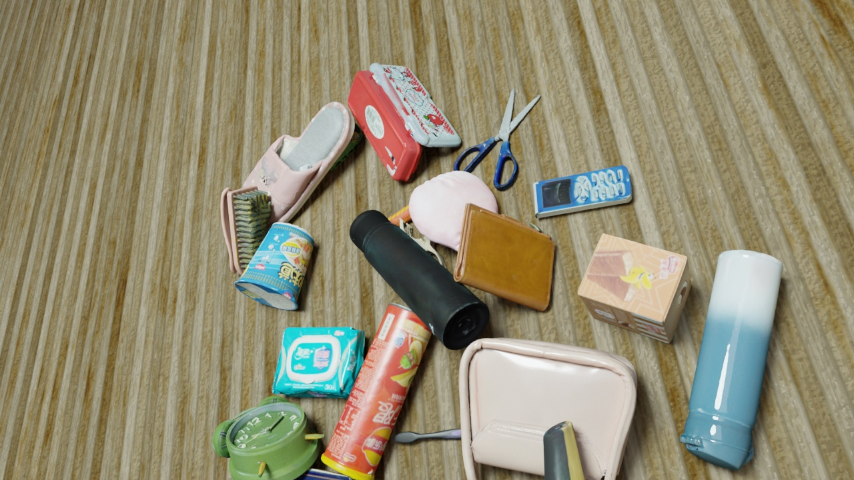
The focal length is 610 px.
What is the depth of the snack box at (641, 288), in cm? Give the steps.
Opposite edges: (586, 269), (686, 302)
Physical size across the line of sight ≈ 11.8 cm
Apparent size = sqrt((686 - 586)^2 + (302 - 269)^2) = 105 px
Distance from the camera = focal length * physical size / apparent size = 610 * 11.8 / 105 = 68.6 cm
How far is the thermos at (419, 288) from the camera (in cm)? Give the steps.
Opposite edges: (356, 217), (478, 338)
Physical size across the line of sight ≈ 22.3 cm
Apparent size = sqrt((478 - 356)^2 + (338 - 217)^2) = 172 px
Distance from the camera = focal length * physical size / apparent size = 610 * 22.3 / 172 = 79.1 cm
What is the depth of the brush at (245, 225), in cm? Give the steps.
Opposite edges: (236, 189), (241, 274)
Physical size across the line of sight ≈ 13.3 cm
Apparent size = sqrt((241 - 236)^2 + (274 - 189)^2) = 85 px
Distance from the camera = focal length * physical size / apparent size = 610 * 13.3 / 85 = 95.4 cm
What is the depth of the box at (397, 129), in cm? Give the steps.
Opposite edges: (355, 73), (417, 164)
Physical size across the line of sight ≈ 17.3 cm
Apparent size = sqrt((417 - 355)^2 + (164 - 73)^2) = 110 px
Distance from the camera = focal length * physical size / apparent size = 610 * 17.3 / 110 = 95.9 cm
